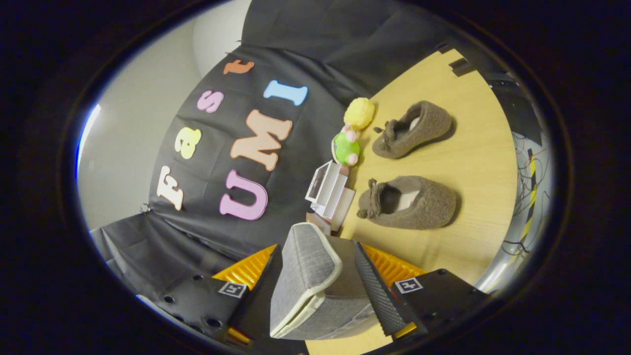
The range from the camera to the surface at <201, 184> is 93 centimetres.
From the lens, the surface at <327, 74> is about 93 centimetres away.
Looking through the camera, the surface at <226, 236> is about 98 centimetres away.
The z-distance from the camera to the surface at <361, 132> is 72 centimetres.
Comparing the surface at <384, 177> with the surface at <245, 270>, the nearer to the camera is the surface at <245, 270>.
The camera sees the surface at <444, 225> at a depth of 17 centimetres.
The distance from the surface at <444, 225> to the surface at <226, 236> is 124 centimetres.
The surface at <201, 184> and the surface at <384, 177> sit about 114 centimetres from each other.
